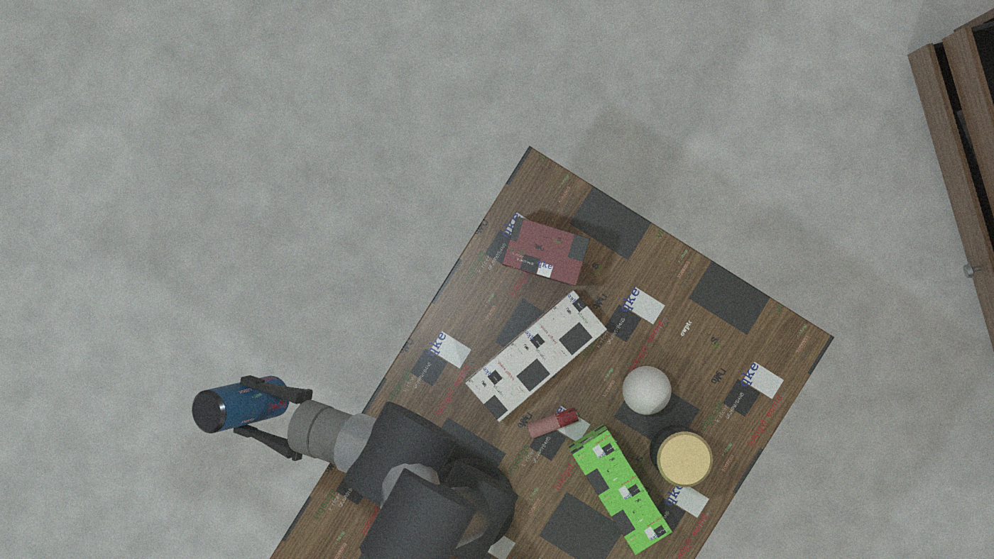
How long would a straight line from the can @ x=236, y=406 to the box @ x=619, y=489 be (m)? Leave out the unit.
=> 0.53
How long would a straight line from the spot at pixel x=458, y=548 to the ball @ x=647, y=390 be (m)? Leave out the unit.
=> 0.33
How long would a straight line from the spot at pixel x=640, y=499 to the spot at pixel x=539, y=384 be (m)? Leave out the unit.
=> 0.20
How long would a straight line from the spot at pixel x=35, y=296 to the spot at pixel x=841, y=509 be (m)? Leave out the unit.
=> 1.60
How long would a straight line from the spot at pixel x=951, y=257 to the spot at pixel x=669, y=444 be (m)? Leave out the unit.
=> 1.16
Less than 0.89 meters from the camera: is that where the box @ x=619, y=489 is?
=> no
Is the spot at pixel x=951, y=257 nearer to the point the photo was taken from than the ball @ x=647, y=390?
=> no
